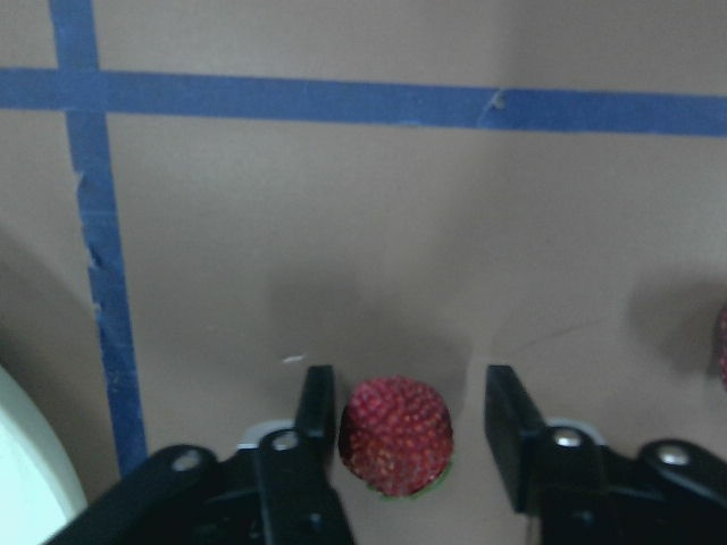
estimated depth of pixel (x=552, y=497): 8.6 cm.
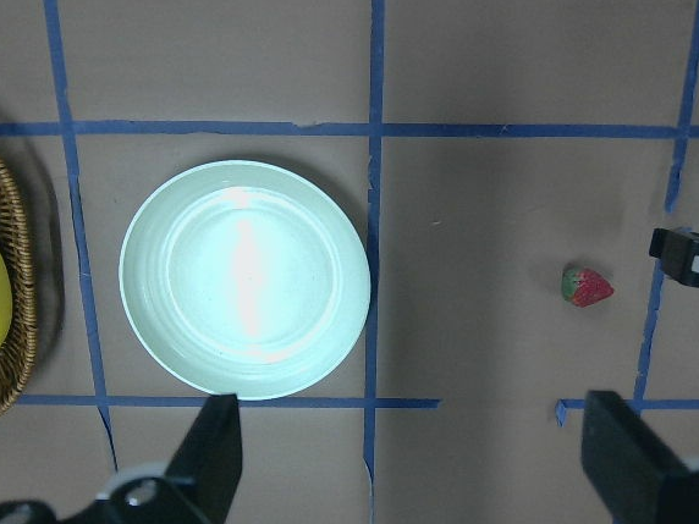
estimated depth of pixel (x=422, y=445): 51.7 cm.
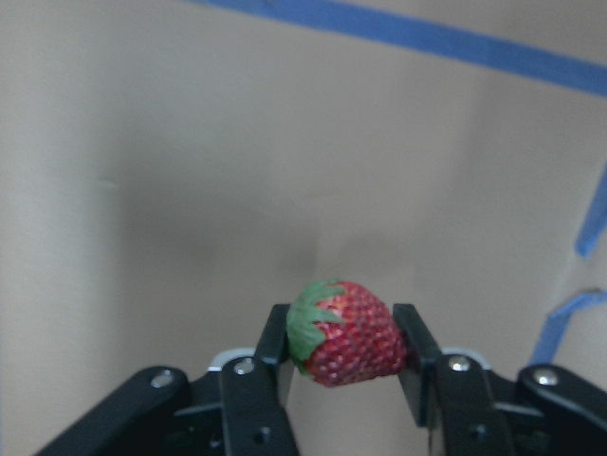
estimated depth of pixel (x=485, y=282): 18.0 cm.
